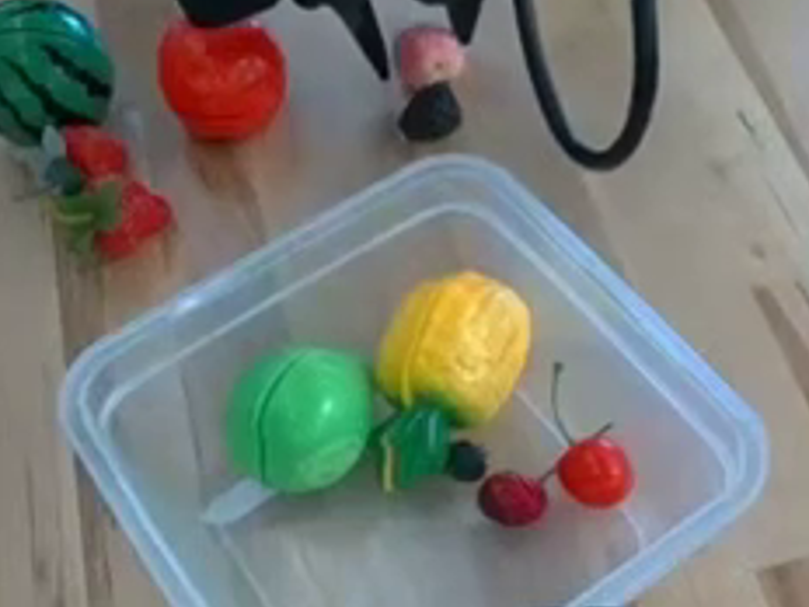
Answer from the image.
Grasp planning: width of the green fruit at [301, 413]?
roughly 52mm
